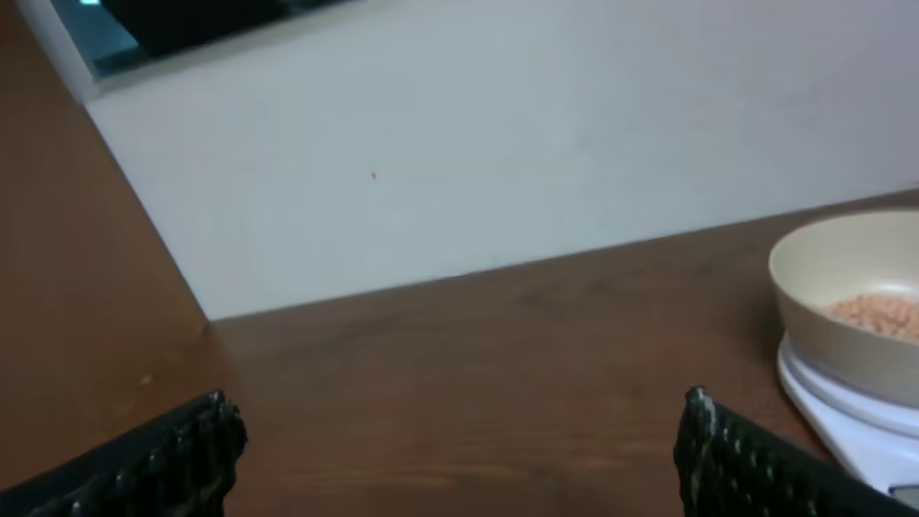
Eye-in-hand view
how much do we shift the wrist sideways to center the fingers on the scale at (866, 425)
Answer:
0.256 m to the right
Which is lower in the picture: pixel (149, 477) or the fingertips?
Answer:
pixel (149, 477)
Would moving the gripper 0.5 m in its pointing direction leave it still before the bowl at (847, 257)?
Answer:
no
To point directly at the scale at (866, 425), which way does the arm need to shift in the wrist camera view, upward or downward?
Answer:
down
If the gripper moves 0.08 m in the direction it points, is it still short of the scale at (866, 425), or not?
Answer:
yes
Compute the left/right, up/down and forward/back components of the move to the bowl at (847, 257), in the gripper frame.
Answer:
0.305 m to the right, then 0.088 m down, then 0.259 m forward
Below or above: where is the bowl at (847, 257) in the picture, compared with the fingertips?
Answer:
above
